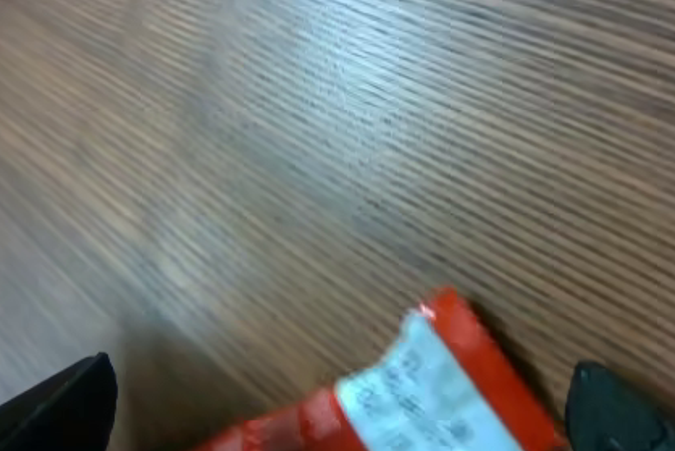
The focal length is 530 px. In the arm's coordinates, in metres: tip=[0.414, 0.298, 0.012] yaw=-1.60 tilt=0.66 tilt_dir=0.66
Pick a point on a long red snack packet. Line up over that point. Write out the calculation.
Long red snack packet: pixel (435, 419)
Spot straight below the gripper: (379, 362)
Gap right in the picture ≈ 0.012 m
Gap up in the picture ≈ -0.010 m
Picture right, in the arm's axes = (cos(yaw), sin(yaw)) = (cos(-1.60), sin(-1.60)) = (-0.029, -1.000)
Picture up, in the arm's axes = (-sin(yaw), cos(yaw)) = (1.000, -0.029)
Move = gap right × picture right + gap up × picture up = 0.012 × (-0.029, -1.000) + (-0.010) × (1.000, -0.029) = (-0.010, -0.012) m
New position = tip + move = (0.414, 0.298) + (-0.010, -0.012) = (0.404, 0.286) m
Length of the move = √((-0.010)² + (-0.012)²) = 0.016 m
Lined up already (within 0.02 m)? 0.016 < 0.02, so yes
